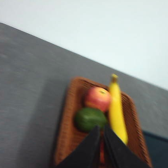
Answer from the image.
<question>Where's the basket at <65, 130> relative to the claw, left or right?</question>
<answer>left</answer>
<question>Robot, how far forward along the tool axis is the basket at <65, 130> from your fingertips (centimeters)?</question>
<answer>18</answer>
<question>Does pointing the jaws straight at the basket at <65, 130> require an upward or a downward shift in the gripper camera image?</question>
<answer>down</answer>
